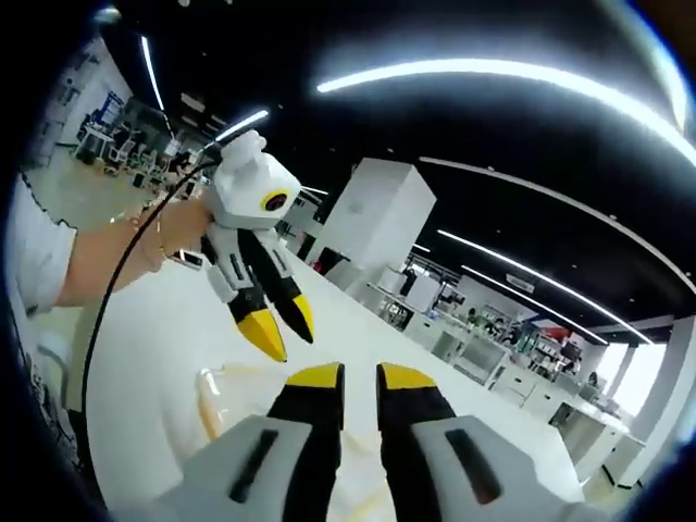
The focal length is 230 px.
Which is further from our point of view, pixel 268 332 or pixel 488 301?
pixel 488 301

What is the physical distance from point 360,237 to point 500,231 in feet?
7.987

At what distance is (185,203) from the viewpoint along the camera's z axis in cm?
15.3

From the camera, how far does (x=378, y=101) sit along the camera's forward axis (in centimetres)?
225.7

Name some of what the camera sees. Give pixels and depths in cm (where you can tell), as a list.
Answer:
- bench (152, 337)
- box (224, 408): 20.8 cm

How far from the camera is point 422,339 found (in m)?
2.258

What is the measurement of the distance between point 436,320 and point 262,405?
2.467 m

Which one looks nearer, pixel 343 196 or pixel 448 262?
pixel 343 196

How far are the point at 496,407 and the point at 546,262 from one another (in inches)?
153.38

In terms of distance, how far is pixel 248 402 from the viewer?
24.4cm

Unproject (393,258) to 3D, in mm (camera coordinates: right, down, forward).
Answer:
(488, -94, 3456)

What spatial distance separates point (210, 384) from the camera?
0.752ft

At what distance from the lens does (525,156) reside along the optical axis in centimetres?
179.2

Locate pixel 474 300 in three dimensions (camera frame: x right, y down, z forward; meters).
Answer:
(2.578, 0.821, 4.716)

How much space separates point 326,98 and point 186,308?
3212 mm

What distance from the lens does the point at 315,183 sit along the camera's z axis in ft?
14.762

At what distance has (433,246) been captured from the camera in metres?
4.948

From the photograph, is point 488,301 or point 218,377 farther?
point 488,301
